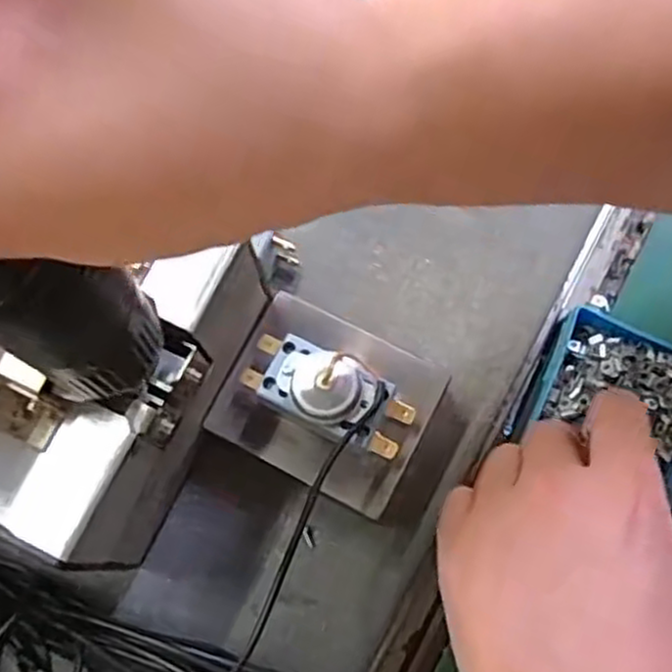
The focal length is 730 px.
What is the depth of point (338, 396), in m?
0.267
